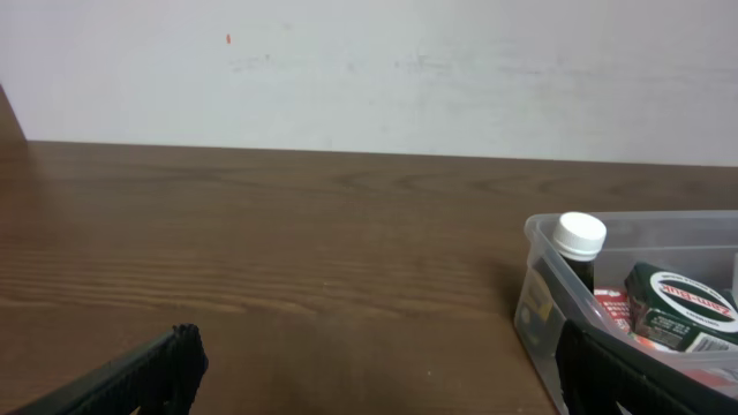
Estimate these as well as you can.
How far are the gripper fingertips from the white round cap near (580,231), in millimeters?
~200 mm
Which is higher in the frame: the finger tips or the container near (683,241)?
the container near (683,241)
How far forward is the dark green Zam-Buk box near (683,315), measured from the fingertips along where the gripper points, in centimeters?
~12.0 cm
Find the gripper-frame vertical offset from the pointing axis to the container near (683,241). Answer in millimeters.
down 89 mm
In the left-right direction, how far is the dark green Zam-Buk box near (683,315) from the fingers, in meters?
right 0.207 m
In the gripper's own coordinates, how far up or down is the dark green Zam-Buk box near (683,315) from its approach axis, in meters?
down 0.100 m
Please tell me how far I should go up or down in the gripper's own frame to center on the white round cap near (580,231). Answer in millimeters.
down 48 mm
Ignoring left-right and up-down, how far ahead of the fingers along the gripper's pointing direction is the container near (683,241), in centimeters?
~19.7 cm
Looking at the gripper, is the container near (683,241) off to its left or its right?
right
